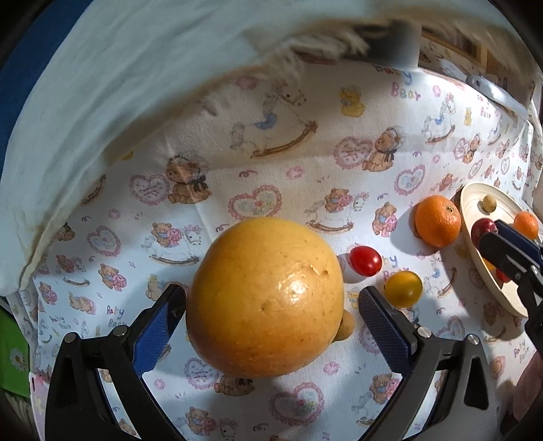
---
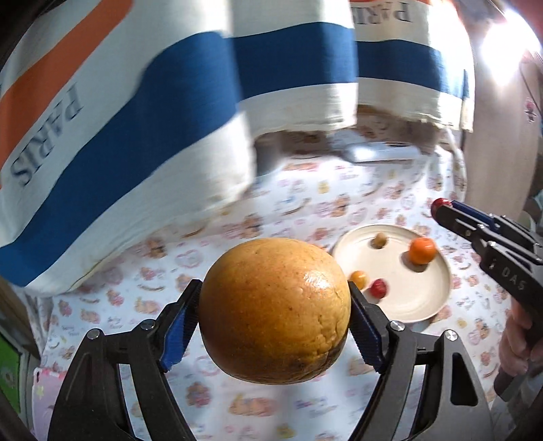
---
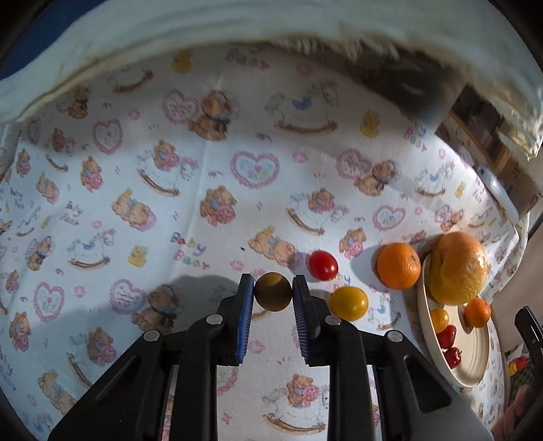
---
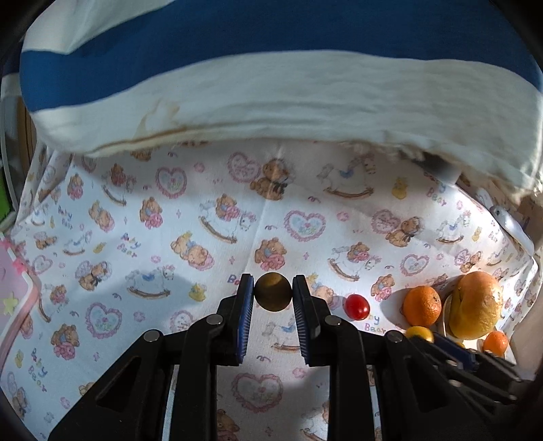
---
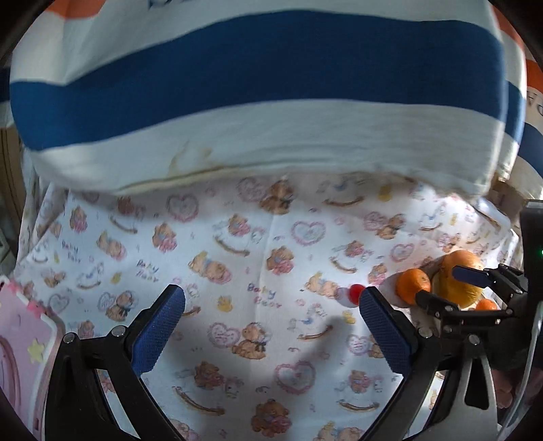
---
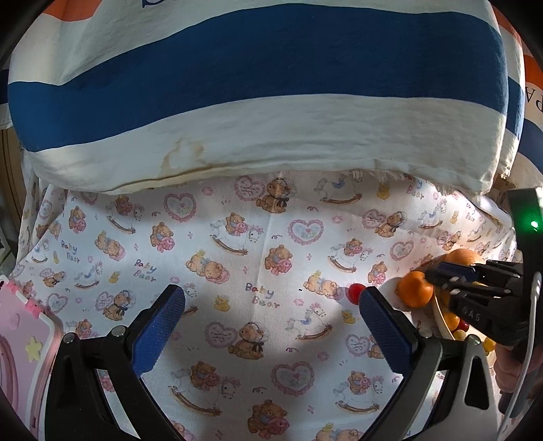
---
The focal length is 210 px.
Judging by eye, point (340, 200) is 18.8 cm from the camera.
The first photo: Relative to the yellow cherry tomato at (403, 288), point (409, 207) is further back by 4.9 cm.
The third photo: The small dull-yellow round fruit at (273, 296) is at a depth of 11.6 cm.
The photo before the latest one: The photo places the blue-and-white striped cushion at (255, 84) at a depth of 9.6 cm.
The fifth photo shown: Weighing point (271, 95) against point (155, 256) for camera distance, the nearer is point (271, 95).
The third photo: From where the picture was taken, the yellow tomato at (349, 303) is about 13.6 cm away.
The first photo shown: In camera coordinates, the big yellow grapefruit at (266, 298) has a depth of 7.1 cm.
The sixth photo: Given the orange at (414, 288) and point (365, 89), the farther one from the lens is the orange at (414, 288).
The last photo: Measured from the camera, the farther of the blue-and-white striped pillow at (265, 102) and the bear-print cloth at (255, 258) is the bear-print cloth.
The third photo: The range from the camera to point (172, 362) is 6.2 cm.
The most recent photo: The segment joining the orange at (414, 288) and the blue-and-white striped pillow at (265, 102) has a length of 25.3 cm.
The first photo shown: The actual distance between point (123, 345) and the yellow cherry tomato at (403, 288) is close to 16.2 cm.
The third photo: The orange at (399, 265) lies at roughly 16.6 cm from the camera.
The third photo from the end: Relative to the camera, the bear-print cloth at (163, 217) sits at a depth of 19.3 cm.
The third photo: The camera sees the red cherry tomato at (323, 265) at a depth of 16.2 cm.
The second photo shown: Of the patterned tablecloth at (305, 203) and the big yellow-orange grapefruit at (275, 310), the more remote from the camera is the patterned tablecloth.
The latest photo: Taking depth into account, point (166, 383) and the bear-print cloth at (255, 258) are 15.5 cm apart.
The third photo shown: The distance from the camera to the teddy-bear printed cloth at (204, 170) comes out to 15.0 cm.
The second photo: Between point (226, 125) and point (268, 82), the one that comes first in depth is point (226, 125).
